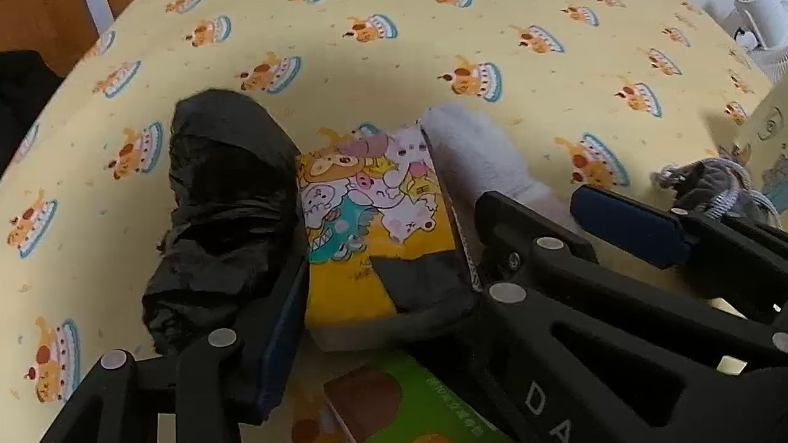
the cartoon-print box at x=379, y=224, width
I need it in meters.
Approximately 0.042 m.
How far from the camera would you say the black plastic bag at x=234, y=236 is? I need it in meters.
Approximately 0.116 m.
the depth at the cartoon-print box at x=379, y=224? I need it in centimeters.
Approximately 11.1 cm.
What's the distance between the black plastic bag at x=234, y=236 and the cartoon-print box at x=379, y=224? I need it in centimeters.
Approximately 4.8 cm.
